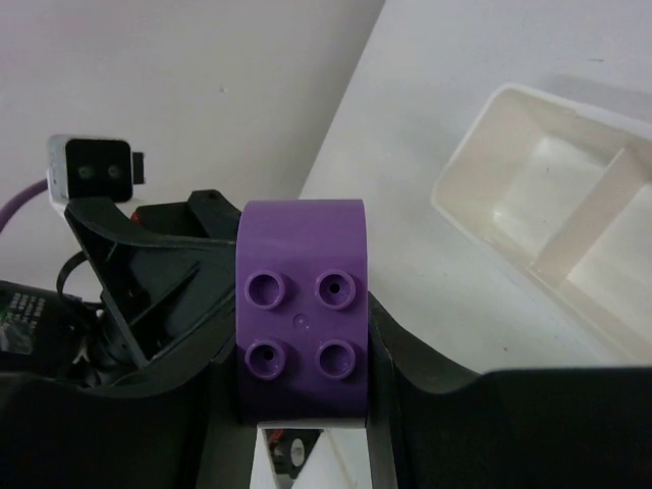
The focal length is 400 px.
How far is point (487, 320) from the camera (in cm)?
30.6
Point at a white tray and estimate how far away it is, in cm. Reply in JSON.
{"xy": [546, 182], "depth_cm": 28.9}
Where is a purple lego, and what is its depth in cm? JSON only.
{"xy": [302, 313], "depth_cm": 9.5}
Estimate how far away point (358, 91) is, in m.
0.593
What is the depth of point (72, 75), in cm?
54.8
